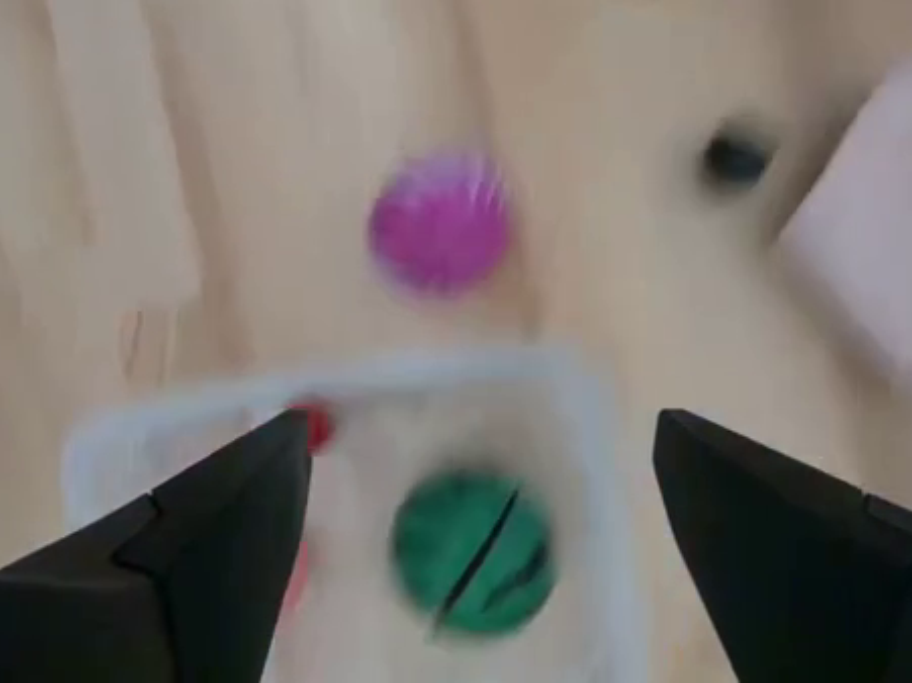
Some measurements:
What would the coordinates of the green round ball be in the camera's reference frame (x right, y up, z backward), in m? 0.015, -0.074, -0.217
